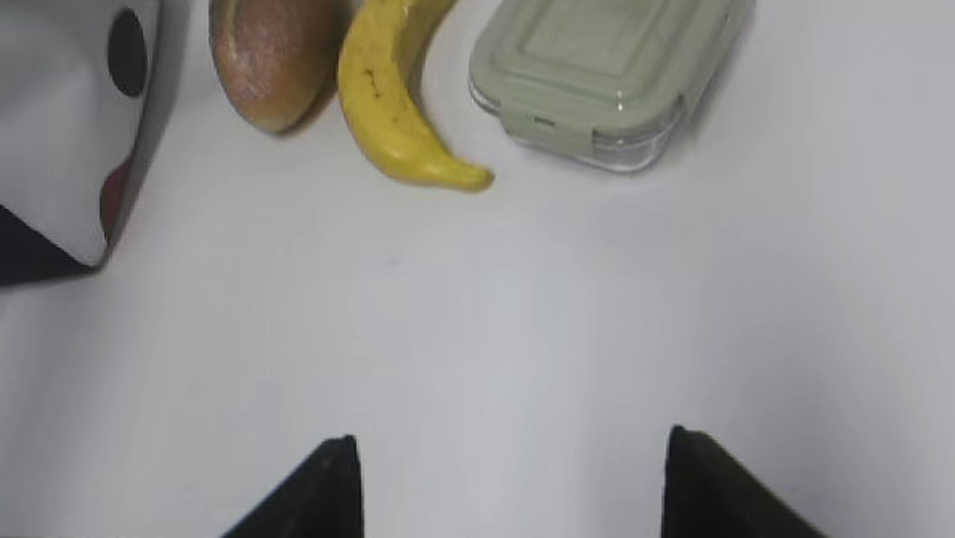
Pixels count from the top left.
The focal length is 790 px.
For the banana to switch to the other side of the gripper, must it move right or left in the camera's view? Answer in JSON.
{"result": "right"}

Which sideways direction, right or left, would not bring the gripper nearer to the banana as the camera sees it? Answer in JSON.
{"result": "right"}

